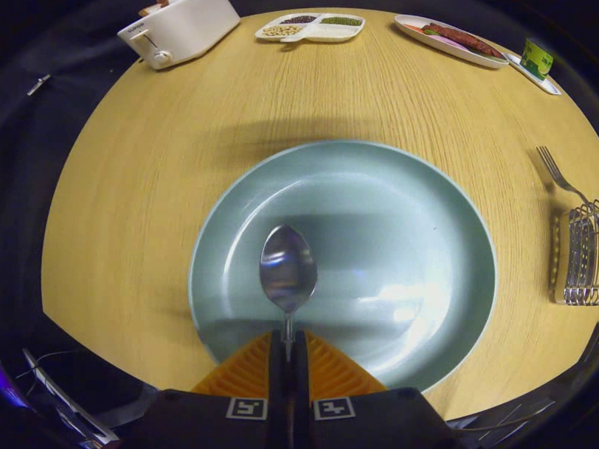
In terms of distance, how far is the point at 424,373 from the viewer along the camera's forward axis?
4.76 inches

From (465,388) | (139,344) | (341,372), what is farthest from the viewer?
(139,344)

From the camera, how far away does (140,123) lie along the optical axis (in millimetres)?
268

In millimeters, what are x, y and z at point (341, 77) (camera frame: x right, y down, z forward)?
(48, -186, 216)

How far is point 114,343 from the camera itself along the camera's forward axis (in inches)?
7.01

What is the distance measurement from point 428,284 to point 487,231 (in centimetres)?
6.0

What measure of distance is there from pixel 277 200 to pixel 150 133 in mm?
224

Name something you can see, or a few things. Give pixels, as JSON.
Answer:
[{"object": "wire cutlery holder", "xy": [589, 253]}, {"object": "metal spoon", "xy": [288, 267]}, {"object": "divided white tray", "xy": [310, 28]}, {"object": "small green container", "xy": [535, 59]}, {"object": "fork", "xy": [559, 177]}, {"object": "white toaster", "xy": [179, 26]}]

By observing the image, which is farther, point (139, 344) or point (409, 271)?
point (139, 344)

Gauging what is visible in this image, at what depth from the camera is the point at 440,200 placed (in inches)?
6.00

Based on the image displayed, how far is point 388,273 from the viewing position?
15.7 centimetres

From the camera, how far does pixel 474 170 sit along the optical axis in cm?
16.3

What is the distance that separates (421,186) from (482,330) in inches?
4.90

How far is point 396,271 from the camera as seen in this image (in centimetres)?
15.6

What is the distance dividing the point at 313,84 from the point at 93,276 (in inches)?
14.12

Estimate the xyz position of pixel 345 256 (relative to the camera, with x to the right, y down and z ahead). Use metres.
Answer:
(0.032, 0.025, 0.165)

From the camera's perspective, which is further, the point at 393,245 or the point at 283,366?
the point at 393,245

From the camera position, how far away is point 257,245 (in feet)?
0.562
